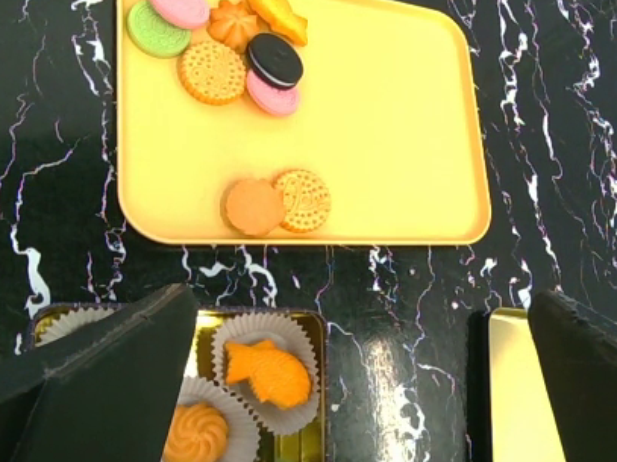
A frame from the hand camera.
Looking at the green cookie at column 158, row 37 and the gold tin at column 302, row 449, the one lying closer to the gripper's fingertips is the gold tin.
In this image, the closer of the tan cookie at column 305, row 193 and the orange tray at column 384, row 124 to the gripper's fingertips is the tan cookie.
